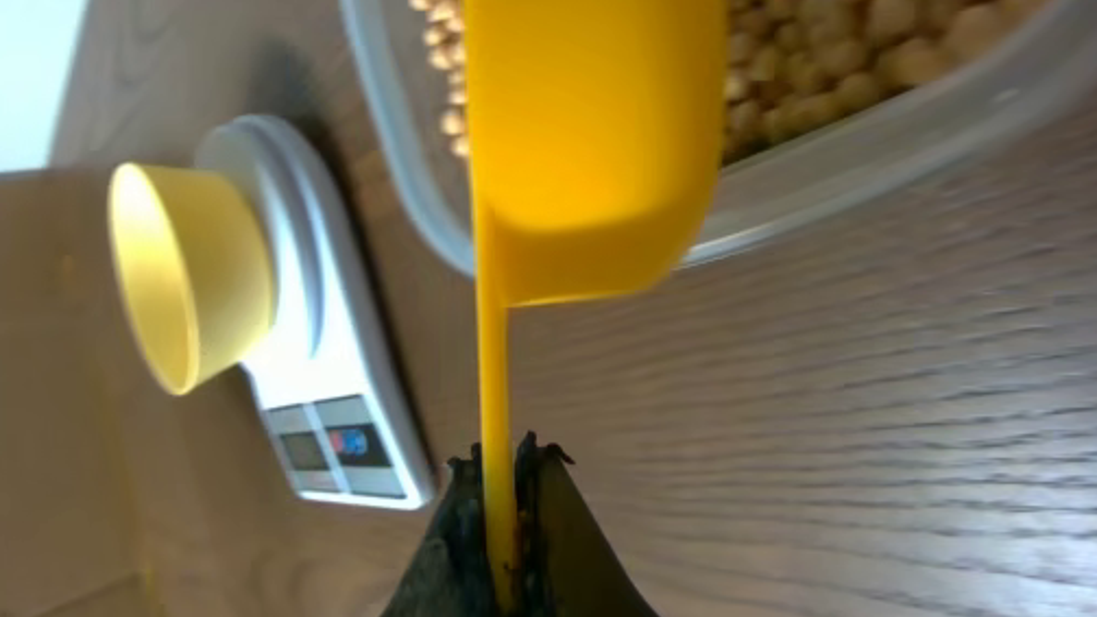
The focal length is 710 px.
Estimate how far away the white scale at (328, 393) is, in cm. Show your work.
Actual span ≈ 21.3 cm
Edges: (240, 119), (364, 505)
Apparent span = sqrt((364 - 240)^2 + (505 - 119)^2) = 405 px
Distance from the camera = focal length * actual span / apparent span = 710 * 21.3 / 405 = 37.3 cm
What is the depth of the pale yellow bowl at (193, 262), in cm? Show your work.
Actual span ≈ 10.0 cm
Edges: (168, 168), (219, 372)
Apparent span = sqrt((219 - 168)^2 + (372 - 168)^2) = 210 px
Distance from the camera = focal length * actual span / apparent span = 710 * 10.0 / 210 = 33.8 cm
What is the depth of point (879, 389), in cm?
17.3
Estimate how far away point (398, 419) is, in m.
0.34
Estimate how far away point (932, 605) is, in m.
0.17
